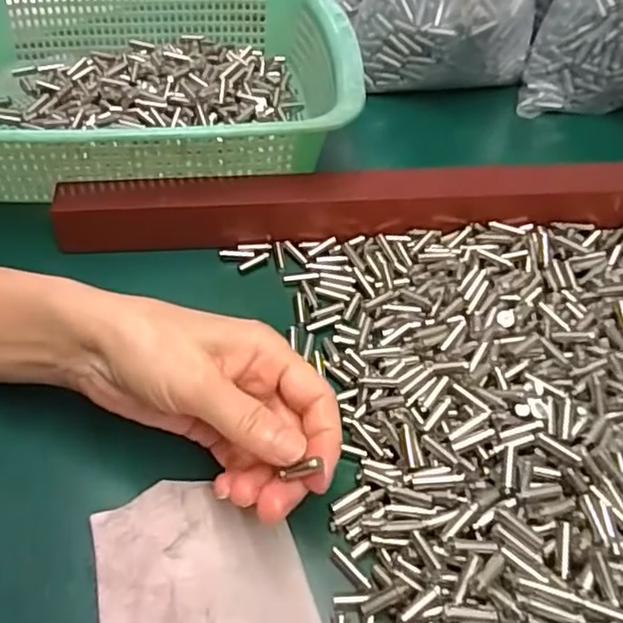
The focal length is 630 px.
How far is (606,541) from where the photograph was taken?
0.274 m

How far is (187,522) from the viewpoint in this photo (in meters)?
0.288

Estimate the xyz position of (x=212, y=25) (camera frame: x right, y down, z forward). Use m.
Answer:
(-0.080, -0.234, 0.486)

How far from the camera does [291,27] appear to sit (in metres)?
0.486

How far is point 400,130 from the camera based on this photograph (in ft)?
1.669

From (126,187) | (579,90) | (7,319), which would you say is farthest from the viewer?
(579,90)

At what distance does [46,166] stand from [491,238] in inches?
10.65

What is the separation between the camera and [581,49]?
46.2cm

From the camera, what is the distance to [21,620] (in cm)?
26.0

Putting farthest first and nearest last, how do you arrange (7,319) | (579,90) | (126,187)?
(579,90)
(126,187)
(7,319)

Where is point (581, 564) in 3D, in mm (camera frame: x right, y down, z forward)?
(105, 98, 278)

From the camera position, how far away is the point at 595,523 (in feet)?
0.921

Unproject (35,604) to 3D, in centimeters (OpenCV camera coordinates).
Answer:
(-11.5, 12.1, 26.4)

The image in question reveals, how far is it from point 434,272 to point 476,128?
7.89 inches

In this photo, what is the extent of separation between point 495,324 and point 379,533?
127mm

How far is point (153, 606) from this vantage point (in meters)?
0.268

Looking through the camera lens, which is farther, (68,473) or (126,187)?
(126,187)

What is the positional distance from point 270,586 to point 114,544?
0.228 ft

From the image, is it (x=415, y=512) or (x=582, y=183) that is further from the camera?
(x=582, y=183)

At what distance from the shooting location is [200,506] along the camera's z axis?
294mm

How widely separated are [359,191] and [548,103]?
21.3 cm

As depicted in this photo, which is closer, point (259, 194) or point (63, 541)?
point (63, 541)

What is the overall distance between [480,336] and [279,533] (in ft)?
0.464
